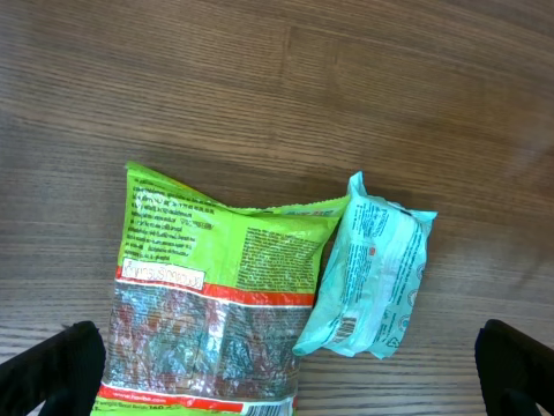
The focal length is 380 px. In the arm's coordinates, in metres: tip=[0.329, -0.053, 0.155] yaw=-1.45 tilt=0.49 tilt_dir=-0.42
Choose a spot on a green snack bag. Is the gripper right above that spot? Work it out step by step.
Green snack bag: at (217, 266)
Spot straight below the gripper: (230, 255)
Offset right in the picture ~ -0.007 m
Offset up in the picture ~ -0.006 m
Picture right, in the arm's axes = (cos(yaw), sin(yaw)) = (cos(-1.45), sin(-1.45)) = (0.121, -0.993)
Picture up, in the arm's axes = (-sin(yaw), cos(yaw)) = (0.993, 0.121)
Move = offset right * picture right + offset up * picture up = -0.007 * (0.121, -0.993) + (-0.006) * (0.993, 0.121) = (-0.007, 0.006) m
Goal = tip + move = (0.329, -0.053) + (-0.007, 0.006) = (0.322, -0.047) m
Distance to move = sqrt((-0.007)**2 + 0.006**2) = 0.009 m
Lined up (within 0.02 m)? 0.009 < 0.02, so yes
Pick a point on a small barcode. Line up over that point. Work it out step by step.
Small barcode: at (349, 322)
Spot straight below the gripper: (230, 255)
Offset right in the picture ~ 0.077 m
Offset up in the picture ~ -0.046 m
Picture right, in the arm's axes = (cos(yaw), sin(yaw)) = (cos(-1.45), sin(-1.45)) = (0.121, -0.993)
Picture up, in the arm's axes = (-sin(yaw), cos(yaw)) = (0.993, 0.121)
Move = offset right * picture right + offset up * picture up = 0.077 * (0.121, -0.993) + (-0.046) * (0.993, 0.121) = (-0.036, -0.082) m
Goal = tip + move = (0.329, -0.053) + (-0.036, -0.082) = (0.293, -0.135) m
Distance to move = sqrt((-0.036)**2 + (-0.082)**2) = 0.090 m
Lined up to begin with (within 0.02 m)? 0.090 >= 0.02, so no
